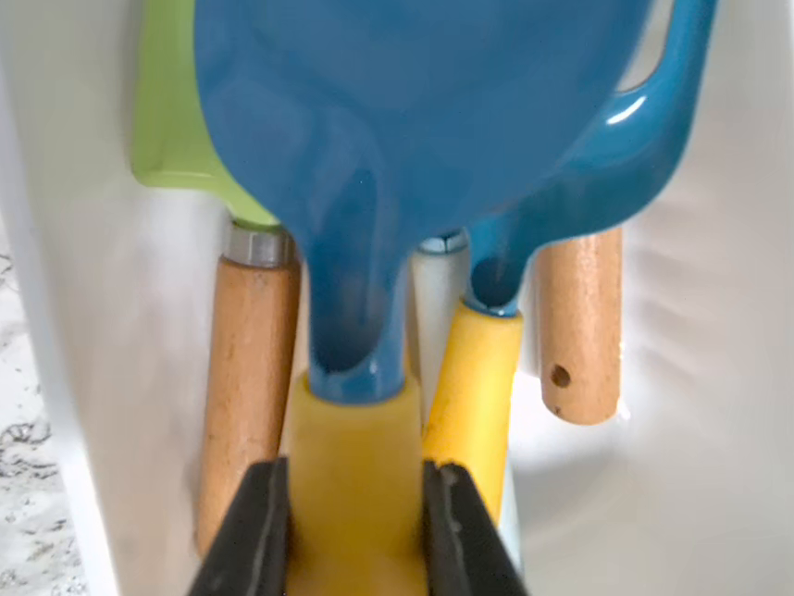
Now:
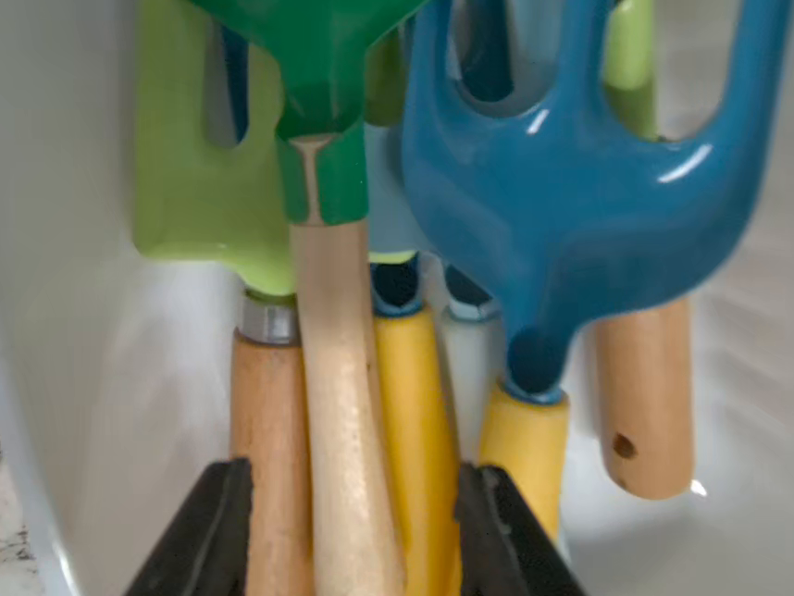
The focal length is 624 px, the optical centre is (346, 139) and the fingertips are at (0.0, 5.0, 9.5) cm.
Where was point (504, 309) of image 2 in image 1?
[471, 239]
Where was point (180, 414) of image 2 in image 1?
[163, 334]
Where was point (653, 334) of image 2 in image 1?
[591, 273]
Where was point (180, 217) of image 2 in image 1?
[176, 148]
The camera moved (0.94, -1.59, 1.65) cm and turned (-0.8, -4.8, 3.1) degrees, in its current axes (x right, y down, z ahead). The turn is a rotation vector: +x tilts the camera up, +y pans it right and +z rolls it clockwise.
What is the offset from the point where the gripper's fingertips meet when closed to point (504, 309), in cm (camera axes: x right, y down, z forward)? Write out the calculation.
In image 1: (471, 239)
Lens distortion: small
Corrected for the turn = (471, 239) rotated by (0.8, 4.8, -3.1) degrees = (531, 224)
Shift in y = 224 - 309 = -85 px
Pixels from centre = 224 - 139 = 85 px
Depth = (focal length · move down - pixels from centre · move ahead) / shift = (624 · (-1.59) - 85 · 1.65) / (-85) = (-992.16 - 140.25) / (-85) = -1132.41 / (-85) = 13.3 cm
Right of the camera ≈ 3.4 cm
Down from the camera ≈ 3.4 cm
From the fingertips = (right, down, depth) - fingertips = (3.4, 3.4, 13.3) - (0.0, 5.0, 9.5) = (3.4, -1.6, 3.8) cm
If I closed now, would that point be between the fingertips? no
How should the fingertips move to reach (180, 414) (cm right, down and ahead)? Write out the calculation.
In image 1: (163, 334)
Lens distortion: small
Corrected for the turn = (163, 334) rotated by (0.8, 4.8, -3.1) degrees = (229, 329)
Shift in y = 329 - 414 = -85 px
Pixels from centre = 329 - 139 = 190 px
Depth = (focal length · move down - pixels from centre · move ahead) / shift = (624 · (-1.59) - 190 · 1.65) / (-85) = (-992.16 - 313.5) / (-85) = -1305.66 / (-85) = 15.4 cm
Right of the camera ≈ -4.1 cm
Down from the camera ≈ 6.4 cm
From the fingertips = (right, down, depth) - fingertips = (-4.1, 6.4, 15.4) - (0.0, 5.0, 9.5) = (-4.1, 1.4, 5.9) cm
If I closed now, would that point be between the fingertips? no
